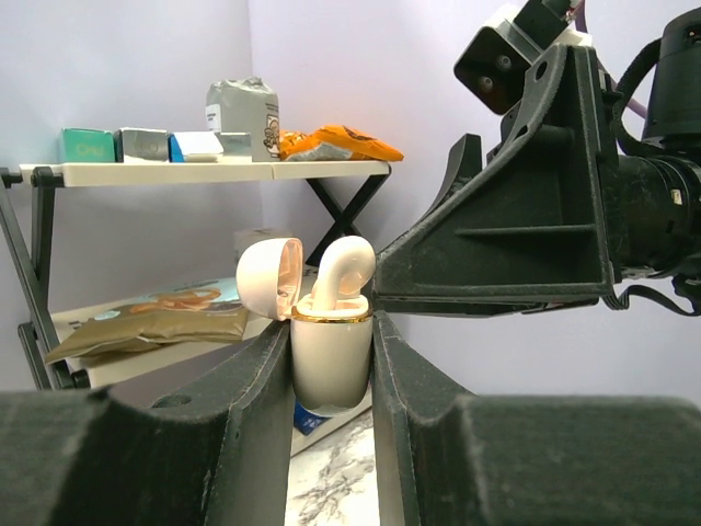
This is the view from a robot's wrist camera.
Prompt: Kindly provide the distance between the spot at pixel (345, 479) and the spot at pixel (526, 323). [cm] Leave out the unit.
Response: 38.0

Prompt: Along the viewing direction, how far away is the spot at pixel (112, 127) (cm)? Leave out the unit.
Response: 67.2

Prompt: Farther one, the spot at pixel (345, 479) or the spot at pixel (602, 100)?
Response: spot at pixel (345, 479)

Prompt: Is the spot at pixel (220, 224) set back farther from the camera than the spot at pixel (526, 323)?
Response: Yes.

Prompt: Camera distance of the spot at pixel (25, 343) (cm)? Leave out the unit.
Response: 54.2

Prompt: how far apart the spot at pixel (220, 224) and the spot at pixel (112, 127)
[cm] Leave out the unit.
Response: 25.7

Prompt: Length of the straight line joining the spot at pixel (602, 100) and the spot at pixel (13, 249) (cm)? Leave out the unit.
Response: 58.6

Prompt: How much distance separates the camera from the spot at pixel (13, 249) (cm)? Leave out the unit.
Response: 48.8

